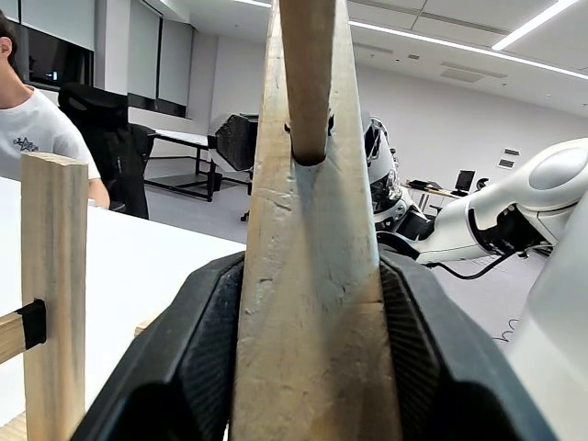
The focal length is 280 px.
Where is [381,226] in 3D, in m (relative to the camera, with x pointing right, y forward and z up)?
(0.104, 0.367, 0.016)

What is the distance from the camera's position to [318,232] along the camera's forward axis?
84mm

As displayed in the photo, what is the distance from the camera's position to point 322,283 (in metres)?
0.079

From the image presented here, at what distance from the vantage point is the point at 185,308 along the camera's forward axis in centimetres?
6.4

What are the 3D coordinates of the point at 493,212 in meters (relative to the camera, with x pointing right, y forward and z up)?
(0.196, 0.287, 0.026)

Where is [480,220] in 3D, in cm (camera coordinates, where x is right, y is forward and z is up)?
(19.0, 29.8, 1.9)

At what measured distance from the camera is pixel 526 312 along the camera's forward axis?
0.191 m

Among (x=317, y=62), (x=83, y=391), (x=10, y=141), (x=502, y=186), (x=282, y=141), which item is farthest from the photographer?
(x=10, y=141)

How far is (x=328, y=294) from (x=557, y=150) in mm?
293

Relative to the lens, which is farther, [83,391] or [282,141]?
[83,391]

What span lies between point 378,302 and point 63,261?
199 mm

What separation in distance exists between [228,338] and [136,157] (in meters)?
1.397

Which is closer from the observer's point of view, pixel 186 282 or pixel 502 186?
pixel 186 282

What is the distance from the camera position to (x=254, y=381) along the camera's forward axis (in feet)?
0.227

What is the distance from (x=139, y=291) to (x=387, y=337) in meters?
0.471

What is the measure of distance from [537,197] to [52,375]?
1.317 ft

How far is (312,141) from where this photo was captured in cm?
8.5

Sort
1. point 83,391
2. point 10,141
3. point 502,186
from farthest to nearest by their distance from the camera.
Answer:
point 10,141 → point 502,186 → point 83,391

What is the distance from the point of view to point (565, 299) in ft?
0.532

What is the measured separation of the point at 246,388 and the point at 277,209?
0.050m

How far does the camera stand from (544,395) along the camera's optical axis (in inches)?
6.39

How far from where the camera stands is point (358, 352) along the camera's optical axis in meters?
0.073

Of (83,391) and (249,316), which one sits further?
(83,391)
